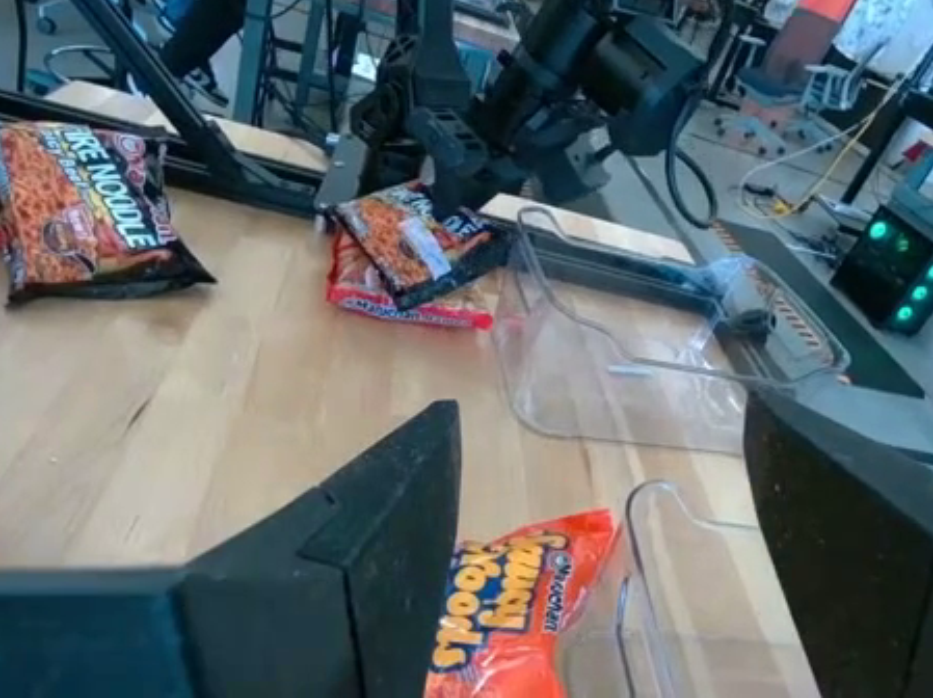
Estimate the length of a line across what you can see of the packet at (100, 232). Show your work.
Physical size ≈ 12.6 cm
Edges: (79, 124), (113, 298)
Size in pixels = √((113 - 79)² + (298 - 124)²) = 177 px
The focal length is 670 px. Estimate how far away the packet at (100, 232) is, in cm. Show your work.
Distance from the camera = focal length × physical size / size in pixels = 670 × 12.6 / 177 = 47.7 cm
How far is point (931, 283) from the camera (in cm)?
311.0
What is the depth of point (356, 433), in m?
0.431
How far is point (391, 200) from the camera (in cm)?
56.1
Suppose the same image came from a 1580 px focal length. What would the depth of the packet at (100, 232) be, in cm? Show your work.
Distance from the camera = focal length × physical size / size in pixels = 1580 × 12.6 / 177 = 112.5 cm
